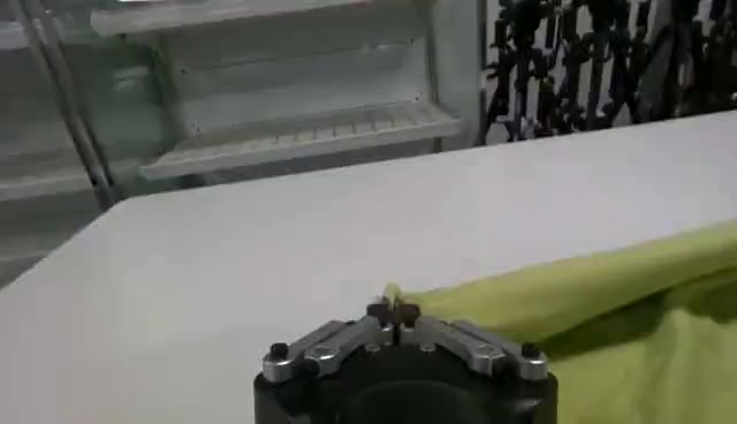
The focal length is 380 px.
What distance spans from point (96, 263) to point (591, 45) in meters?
1.447

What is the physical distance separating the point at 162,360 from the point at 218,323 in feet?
0.148

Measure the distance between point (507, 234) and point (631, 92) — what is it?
131.9cm

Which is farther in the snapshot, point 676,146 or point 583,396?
point 676,146

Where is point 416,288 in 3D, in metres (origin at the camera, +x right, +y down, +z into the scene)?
(0.038, 0.059, 0.312)

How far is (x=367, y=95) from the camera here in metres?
1.374

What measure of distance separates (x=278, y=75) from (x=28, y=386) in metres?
1.217

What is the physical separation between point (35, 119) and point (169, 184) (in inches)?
22.00

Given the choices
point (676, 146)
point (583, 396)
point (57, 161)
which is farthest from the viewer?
point (57, 161)

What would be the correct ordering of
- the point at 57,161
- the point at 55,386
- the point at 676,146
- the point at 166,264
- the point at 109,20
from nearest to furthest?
the point at 55,386 → the point at 166,264 → the point at 676,146 → the point at 109,20 → the point at 57,161

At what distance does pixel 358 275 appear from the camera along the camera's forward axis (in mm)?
338

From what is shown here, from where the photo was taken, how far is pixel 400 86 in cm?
137.7

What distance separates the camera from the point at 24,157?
1267 mm

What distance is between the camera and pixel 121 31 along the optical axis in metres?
0.925

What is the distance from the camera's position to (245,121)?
136.4cm

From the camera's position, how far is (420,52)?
1336mm

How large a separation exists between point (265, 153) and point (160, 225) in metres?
0.567

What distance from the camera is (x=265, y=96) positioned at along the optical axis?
1.336 meters

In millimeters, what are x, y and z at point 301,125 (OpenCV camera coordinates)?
(-223, -300, 1237)

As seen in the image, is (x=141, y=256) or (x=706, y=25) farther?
(x=706, y=25)

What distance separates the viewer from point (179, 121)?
4.363 ft

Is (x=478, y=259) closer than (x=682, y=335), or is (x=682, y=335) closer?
(x=682, y=335)

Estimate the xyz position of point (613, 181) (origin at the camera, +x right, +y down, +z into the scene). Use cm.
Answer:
(29.2, -4.3, 45.2)
